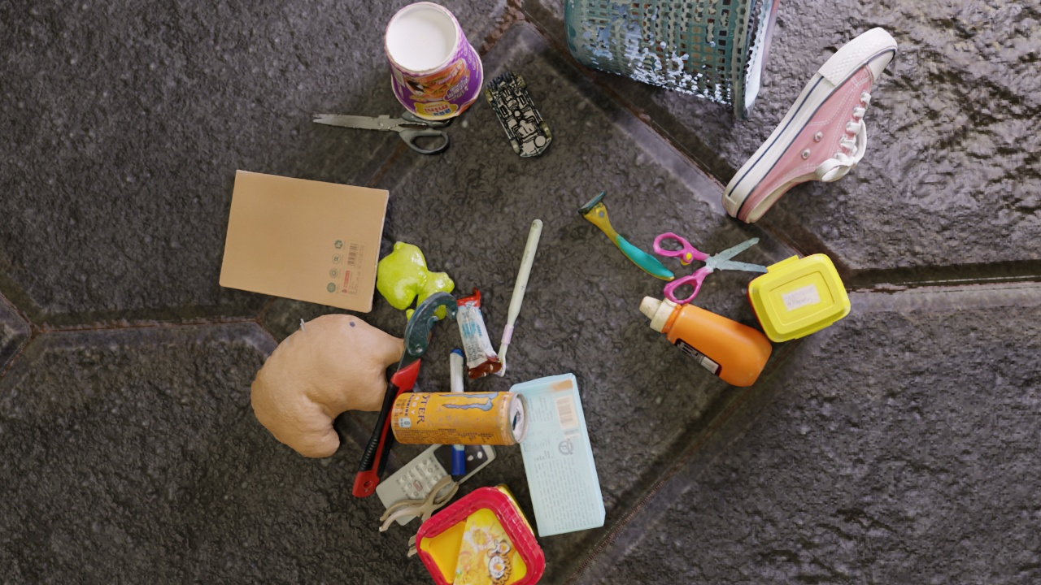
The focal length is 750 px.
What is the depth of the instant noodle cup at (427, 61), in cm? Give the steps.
Edges: (431, 2), (431, 120)
Physical size across the line of sight ≈ 13.4 cm
Size in pixels = 120 − 2 = 118 px
Distance from the camera = focal length × physical size ÷ size in pixels = 750 × 13.4 ÷ 118 = 85.2 cm
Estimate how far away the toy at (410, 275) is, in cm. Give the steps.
Edges: (395, 242), (449, 292)
Physical size across the line of sight ≈ 8.7 cm
Size in pixels = √((449 − 395)² + (292 − 242)²) = 74 px
Distance from the camera = focal length × physical size ÷ size in pixels = 750 × 8.7 ÷ 74 = 88.2 cm
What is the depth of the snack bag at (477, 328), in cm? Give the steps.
Edges: (463, 297), (486, 375)
Physical size across the line of sight ≈ 9.5 cm
Size in pixels = √((486 − 463)² + (375 − 297)²) = 81 px
Distance from the camera = focal length × physical size ÷ size in pixels = 750 × 9.5 ÷ 81 = 88.0 cm
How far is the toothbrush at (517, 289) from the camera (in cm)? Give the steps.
Edges: (538, 219), (497, 375)
Physical size across the line of sight ≈ 19.0 cm
Size in pixels = √((538 − 497)² + (375 − 219)²) = 161 px
Distance from the camera = focal length × physical size ÷ size in pixels = 750 × 19.0 ÷ 161 = 88.5 cm
